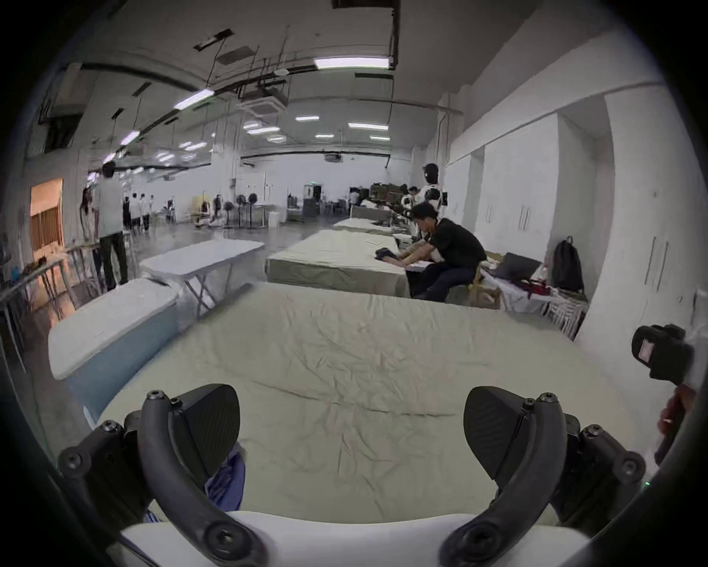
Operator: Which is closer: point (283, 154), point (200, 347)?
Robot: point (200, 347)
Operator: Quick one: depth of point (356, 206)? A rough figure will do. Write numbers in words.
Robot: five hundred fifty-nine centimetres
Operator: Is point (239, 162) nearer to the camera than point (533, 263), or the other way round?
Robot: point (533, 263)
